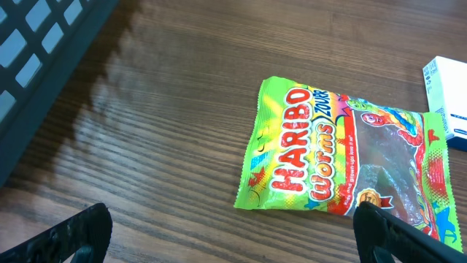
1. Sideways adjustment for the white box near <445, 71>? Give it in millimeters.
Right by 232 millimeters
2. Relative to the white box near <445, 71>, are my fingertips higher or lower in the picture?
Lower
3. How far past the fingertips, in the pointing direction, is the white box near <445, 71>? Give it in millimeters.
191 millimeters
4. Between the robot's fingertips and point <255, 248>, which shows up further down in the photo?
Point <255, 248>
